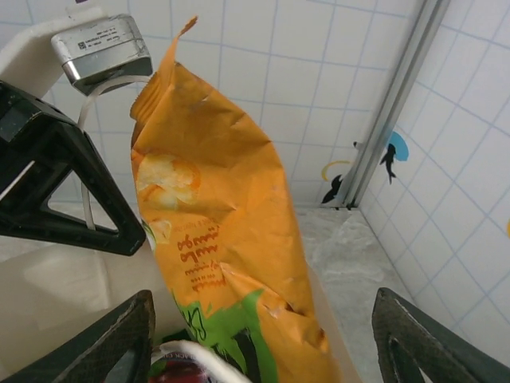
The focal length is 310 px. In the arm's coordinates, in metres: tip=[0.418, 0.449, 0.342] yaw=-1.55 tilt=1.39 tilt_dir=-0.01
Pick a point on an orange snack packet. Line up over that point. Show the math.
Orange snack packet: at (215, 203)
Spot straight below the gripper: (264, 306)
Offset right in the image ≈ -0.019 m
Offset up in the image ≈ 0.028 m
Image right, in the arm's axes = (cos(yaw), sin(yaw)) = (cos(-1.55), sin(-1.55)) = (0.021, -1.000)
Image up, in the arm's axes = (-sin(yaw), cos(yaw)) = (1.000, 0.021)
Move = offset right × image right + offset up × image up = -0.019 × (0.021, -1.000) + 0.028 × (1.000, 0.021) = (0.028, 0.020) m
Goal = tip + move = (0.418, 0.449) + (0.028, 0.020) = (0.446, 0.469) m
Length of the move = √(0.028² + 0.020²) = 0.034 m
Lined up to begin with (within 0.02 m)? 0.034 ≥ 0.02, so no
